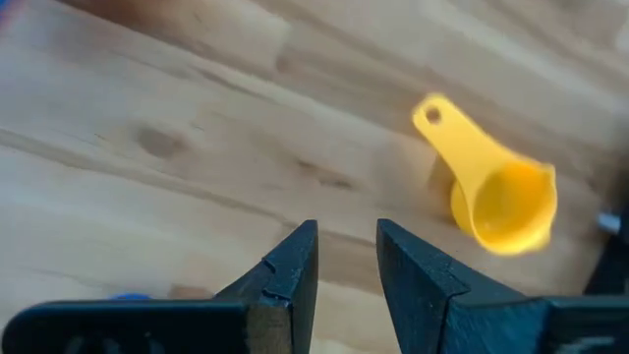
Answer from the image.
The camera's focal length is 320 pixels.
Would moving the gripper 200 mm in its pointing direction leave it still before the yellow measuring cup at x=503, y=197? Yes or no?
no
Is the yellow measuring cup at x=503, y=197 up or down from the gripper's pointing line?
down
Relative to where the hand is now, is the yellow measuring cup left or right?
right
